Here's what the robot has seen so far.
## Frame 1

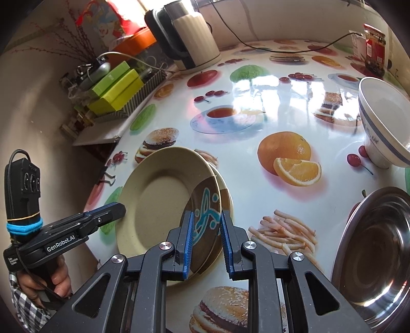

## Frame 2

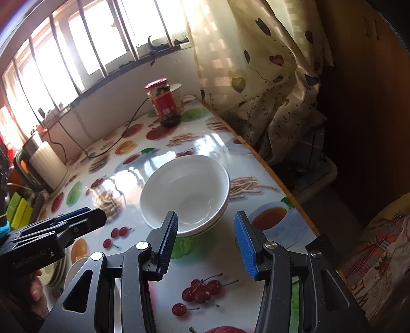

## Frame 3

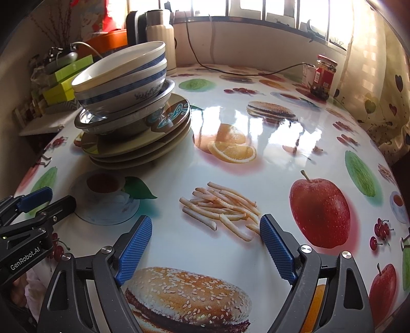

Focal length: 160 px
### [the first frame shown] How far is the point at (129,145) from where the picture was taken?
32.0 cm.

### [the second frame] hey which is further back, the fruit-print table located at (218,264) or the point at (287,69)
Probably the point at (287,69).

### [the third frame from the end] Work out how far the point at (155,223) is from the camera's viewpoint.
Around 14.8 cm.

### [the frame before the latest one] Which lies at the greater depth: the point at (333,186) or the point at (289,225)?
The point at (333,186) is the more distant one.

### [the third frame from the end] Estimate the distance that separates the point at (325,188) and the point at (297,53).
I'd say 38.7 cm.

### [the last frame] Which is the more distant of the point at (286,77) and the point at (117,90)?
The point at (286,77), I'd say.

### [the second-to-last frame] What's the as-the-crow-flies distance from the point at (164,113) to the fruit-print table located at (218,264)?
Estimated: 37.8 cm.

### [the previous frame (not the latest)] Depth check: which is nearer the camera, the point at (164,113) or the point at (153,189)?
It's the point at (153,189).

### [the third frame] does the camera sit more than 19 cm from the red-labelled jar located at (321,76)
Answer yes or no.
yes

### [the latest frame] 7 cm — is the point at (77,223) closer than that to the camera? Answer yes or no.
no

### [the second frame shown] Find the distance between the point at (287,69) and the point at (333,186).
roughly 69.9 cm

